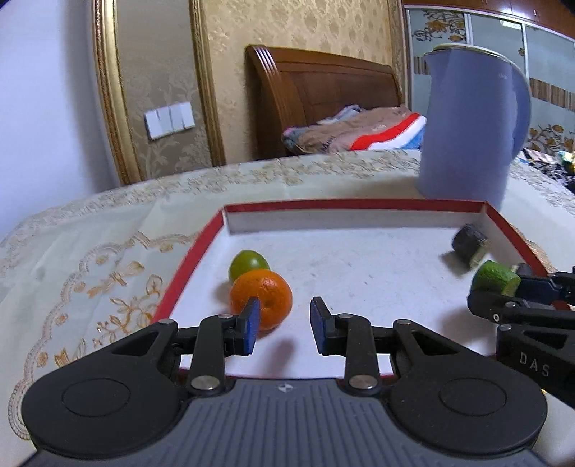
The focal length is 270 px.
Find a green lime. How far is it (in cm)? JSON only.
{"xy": [248, 260], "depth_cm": 21.3}
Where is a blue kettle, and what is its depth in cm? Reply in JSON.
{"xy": [480, 99], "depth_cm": 23.6}
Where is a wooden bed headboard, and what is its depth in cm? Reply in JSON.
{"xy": [304, 86], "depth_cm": 114.3}
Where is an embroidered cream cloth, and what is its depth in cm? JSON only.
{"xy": [86, 271], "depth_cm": 26.4}
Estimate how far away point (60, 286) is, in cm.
24.1
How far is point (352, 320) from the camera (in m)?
0.100
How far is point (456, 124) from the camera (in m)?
0.274
